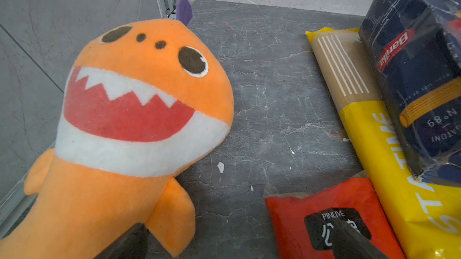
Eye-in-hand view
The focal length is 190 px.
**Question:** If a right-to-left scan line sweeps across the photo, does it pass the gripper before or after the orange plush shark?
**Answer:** Before

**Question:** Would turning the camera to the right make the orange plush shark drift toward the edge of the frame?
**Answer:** Yes

